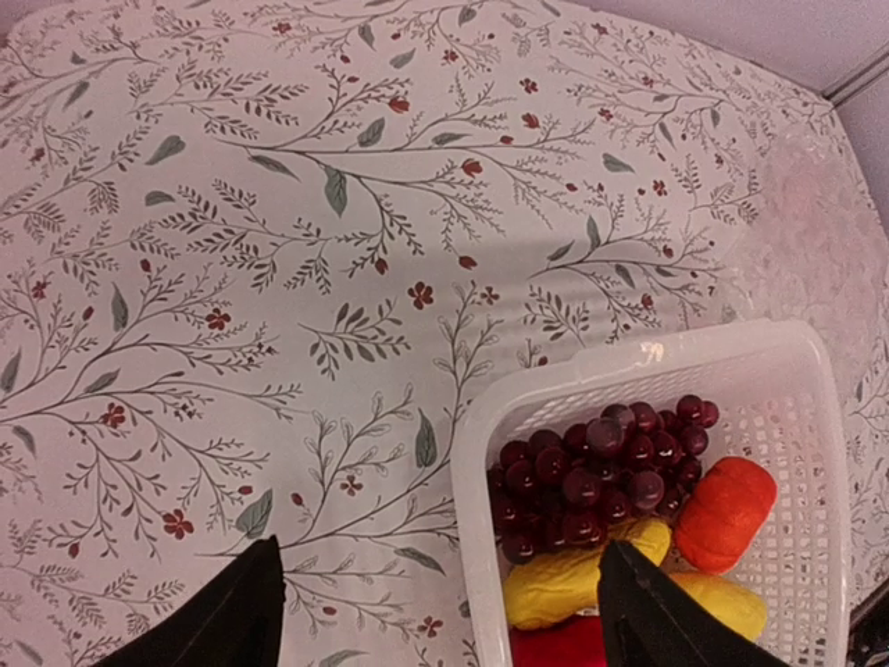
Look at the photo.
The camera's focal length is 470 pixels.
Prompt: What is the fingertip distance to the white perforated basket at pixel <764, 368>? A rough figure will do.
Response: 26 centimeters

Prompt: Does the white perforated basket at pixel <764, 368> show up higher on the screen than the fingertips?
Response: yes

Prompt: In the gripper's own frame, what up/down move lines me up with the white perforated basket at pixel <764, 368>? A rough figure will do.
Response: down: 4 centimeters

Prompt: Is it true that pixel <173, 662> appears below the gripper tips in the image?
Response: yes

